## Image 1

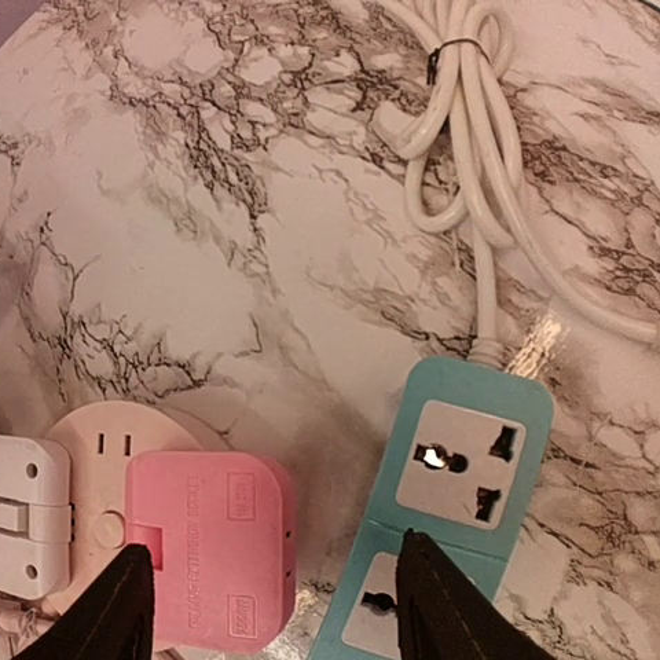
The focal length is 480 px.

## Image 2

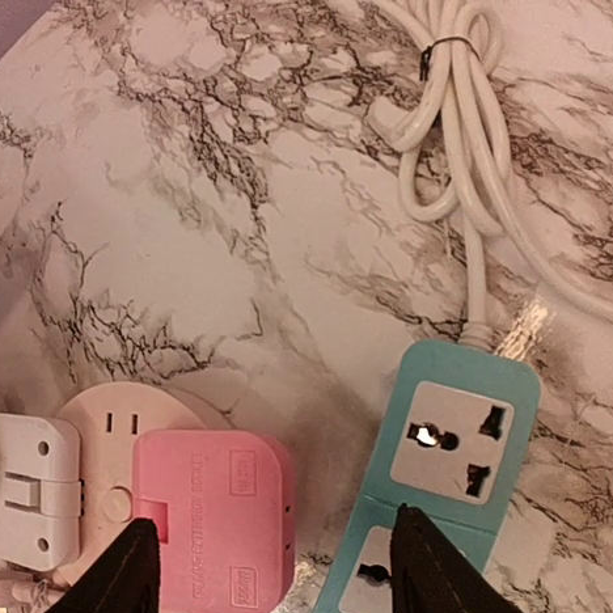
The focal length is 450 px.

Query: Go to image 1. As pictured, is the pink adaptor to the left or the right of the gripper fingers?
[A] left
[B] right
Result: [A] left
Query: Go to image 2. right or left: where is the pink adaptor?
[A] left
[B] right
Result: [A] left
